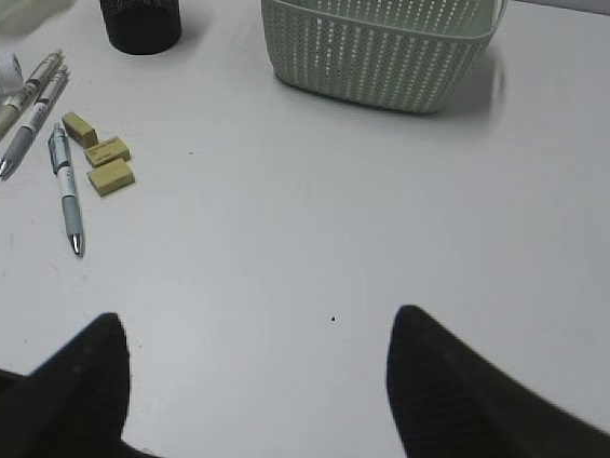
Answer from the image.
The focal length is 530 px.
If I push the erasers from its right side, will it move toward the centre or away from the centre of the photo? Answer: Away from the centre
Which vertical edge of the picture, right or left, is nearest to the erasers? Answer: Left
